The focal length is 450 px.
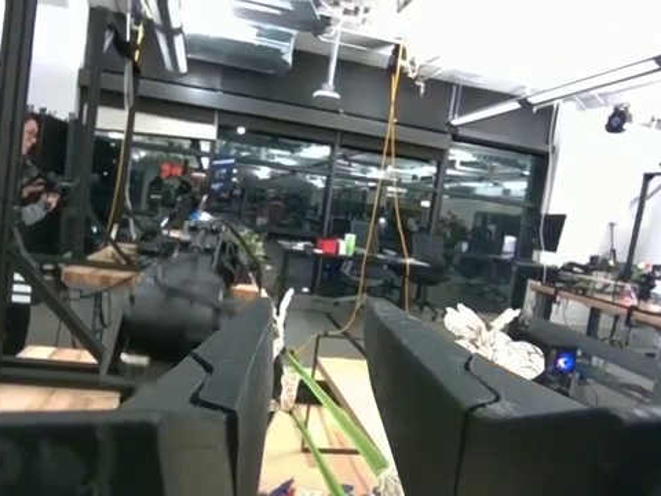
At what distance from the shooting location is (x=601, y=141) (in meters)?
5.321

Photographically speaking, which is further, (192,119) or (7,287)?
(192,119)

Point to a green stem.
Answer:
(324, 393)

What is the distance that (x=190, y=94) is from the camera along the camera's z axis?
4793 millimetres

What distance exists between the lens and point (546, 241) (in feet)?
13.555

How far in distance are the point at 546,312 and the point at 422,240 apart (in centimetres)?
173.9

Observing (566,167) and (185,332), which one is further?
(566,167)

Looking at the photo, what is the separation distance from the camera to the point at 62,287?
5.392 feet

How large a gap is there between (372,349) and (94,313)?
1840mm

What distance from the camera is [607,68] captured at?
3.260m

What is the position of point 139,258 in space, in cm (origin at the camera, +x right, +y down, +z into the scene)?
(-82.5, 4.4, 186.3)

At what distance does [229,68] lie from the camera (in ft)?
15.906

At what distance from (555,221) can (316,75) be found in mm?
2890

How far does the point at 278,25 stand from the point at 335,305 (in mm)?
2923

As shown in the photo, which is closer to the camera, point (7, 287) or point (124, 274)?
point (7, 287)

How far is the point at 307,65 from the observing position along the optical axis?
498.7cm

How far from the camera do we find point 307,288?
195.19 inches

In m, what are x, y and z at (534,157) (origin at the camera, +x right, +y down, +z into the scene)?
(2.466, -1.098, 5.660)
